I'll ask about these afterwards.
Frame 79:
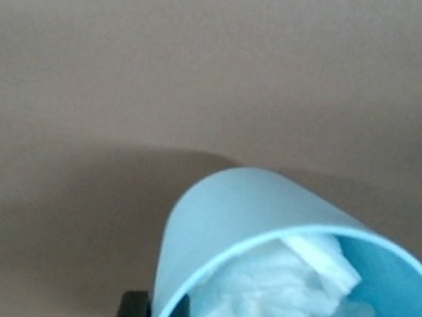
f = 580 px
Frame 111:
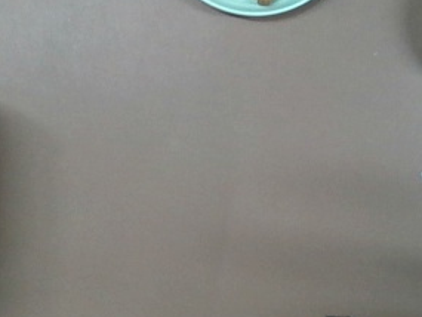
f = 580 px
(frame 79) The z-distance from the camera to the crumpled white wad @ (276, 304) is 18.8 cm.
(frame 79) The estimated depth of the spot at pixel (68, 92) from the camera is 21.7 cm.
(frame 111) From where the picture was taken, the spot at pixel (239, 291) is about 61.7 cm away.
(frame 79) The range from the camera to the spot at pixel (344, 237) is 19.5 cm.
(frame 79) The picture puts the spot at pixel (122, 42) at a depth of 21.4 cm.
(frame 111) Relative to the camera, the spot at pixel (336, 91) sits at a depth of 58.8 cm.
